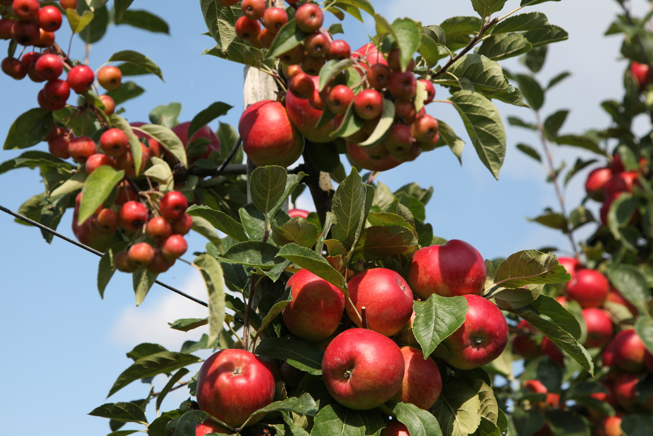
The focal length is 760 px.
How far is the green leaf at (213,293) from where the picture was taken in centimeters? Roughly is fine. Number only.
66
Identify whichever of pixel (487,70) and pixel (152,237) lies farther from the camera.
pixel (487,70)
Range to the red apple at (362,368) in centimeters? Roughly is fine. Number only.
70
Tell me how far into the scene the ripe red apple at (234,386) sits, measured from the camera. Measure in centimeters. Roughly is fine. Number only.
72
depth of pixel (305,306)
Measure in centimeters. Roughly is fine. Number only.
75
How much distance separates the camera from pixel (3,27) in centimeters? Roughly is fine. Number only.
73
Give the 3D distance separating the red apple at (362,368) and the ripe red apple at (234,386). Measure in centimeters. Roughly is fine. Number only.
12
